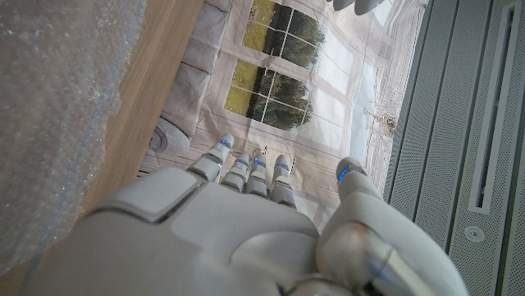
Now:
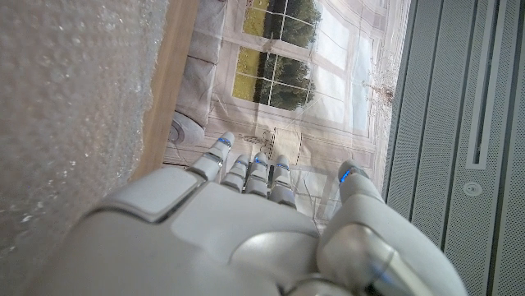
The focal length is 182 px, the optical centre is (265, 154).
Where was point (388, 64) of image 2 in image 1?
[392, 94]
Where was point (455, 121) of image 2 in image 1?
[459, 159]
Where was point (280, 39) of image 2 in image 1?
[280, 56]
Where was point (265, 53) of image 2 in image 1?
[263, 69]
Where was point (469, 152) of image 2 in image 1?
[472, 194]
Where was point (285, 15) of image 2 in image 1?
[287, 33]
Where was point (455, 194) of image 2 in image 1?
[455, 238]
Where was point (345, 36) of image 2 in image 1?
[349, 61]
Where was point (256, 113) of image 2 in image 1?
[247, 128]
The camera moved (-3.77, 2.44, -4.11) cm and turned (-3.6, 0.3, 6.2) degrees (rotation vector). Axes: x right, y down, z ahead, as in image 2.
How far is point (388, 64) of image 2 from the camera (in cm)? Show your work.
Same point in image 1: (392, 94)
Lens distortion: small, but non-square pixels can throw off triangulation
Estimated depth ≈ 78.8 cm
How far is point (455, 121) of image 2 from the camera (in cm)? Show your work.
Same point in image 1: (459, 159)
Lens distortion: small
With the camera's turn undone = (459, 159) rotated by (3.6, -0.3, -6.2) degrees = (457, 127)
Disparity in y = 127 - 121 = 6 px, too small to triangulate
Estimated depth ≈ 115.0 cm
